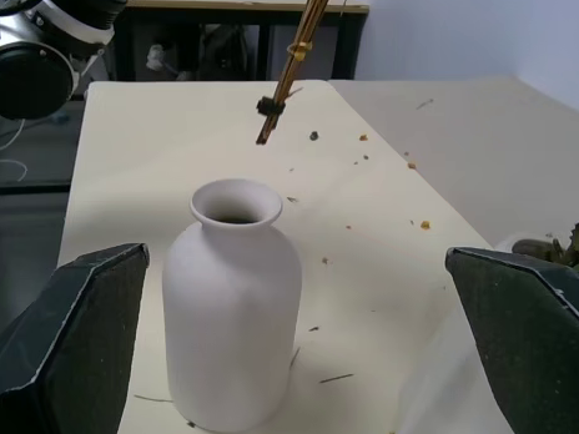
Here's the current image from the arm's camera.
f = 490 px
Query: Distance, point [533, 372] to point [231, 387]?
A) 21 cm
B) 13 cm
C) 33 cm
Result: A) 21 cm
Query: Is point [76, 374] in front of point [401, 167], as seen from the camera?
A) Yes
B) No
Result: A) Yes
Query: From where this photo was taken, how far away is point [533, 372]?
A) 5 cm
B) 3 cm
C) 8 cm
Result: C) 8 cm
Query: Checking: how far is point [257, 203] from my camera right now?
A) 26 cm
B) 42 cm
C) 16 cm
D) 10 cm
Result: A) 26 cm
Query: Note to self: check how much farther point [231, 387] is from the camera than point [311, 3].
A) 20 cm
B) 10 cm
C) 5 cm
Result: C) 5 cm
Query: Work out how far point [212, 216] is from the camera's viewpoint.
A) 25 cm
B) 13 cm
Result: A) 25 cm
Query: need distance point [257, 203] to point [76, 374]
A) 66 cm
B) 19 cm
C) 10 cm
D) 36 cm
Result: B) 19 cm
